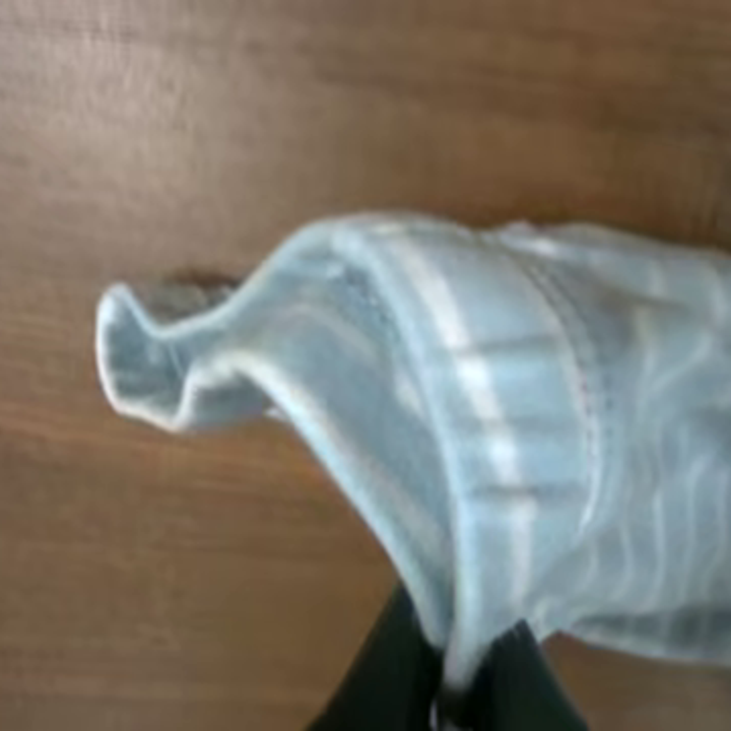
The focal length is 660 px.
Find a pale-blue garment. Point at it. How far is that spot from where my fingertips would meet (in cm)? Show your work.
Where the fingertips would meet: pixel (452, 600), depth: about 9.5 cm
Pale-blue garment: pixel (697, 455), depth: about 15.4 cm
Forward = object depth - fingertip depth = 15.4 - 9.5 = 5.9 cm
Right of the fingertips: about 5.7 cm
Down from the fingertips: about -1.3 cm
Distance = sqrt(forward^2 + right^2 + down^2) = sqrt(5.9^2 + 5.7^2 + (-1.3)^2) = 8.3 cm
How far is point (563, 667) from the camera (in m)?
0.194
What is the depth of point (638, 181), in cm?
15.1
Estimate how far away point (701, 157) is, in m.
0.150
